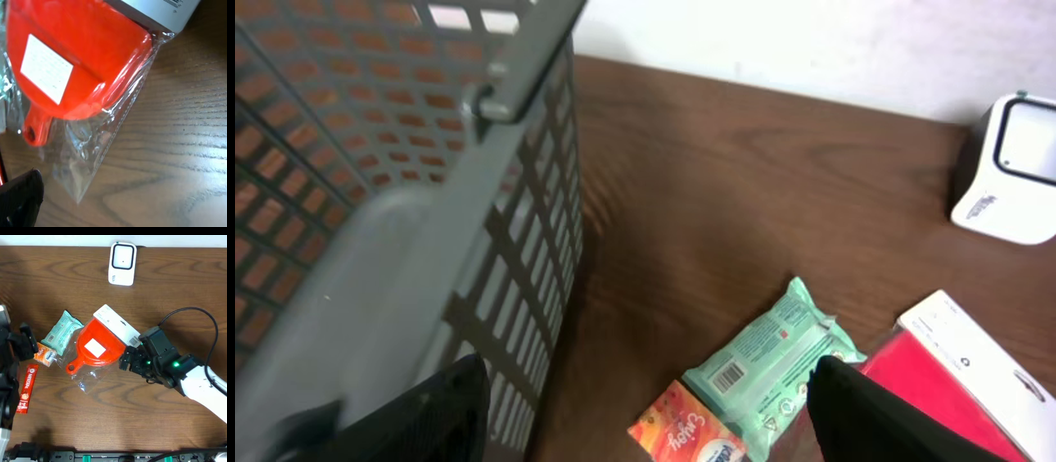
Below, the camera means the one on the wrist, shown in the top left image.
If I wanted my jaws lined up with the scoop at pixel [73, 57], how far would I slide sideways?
5.9 centimeters to the left

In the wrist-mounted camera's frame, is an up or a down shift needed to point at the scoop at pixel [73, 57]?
up

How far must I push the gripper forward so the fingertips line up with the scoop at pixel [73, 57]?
10.6 centimeters

